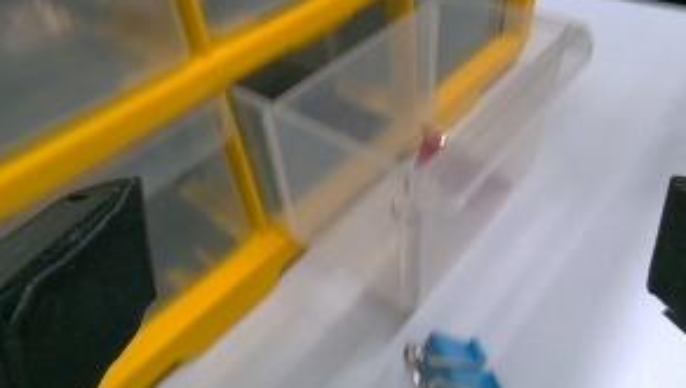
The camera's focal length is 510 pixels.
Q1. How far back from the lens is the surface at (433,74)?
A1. 0.270 m

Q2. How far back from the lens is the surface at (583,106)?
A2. 0.340 m

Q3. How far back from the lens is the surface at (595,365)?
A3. 0.209 m

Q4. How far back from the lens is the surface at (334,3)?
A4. 0.218 m

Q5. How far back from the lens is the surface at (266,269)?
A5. 0.245 m

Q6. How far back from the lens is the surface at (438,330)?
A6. 0.229 m

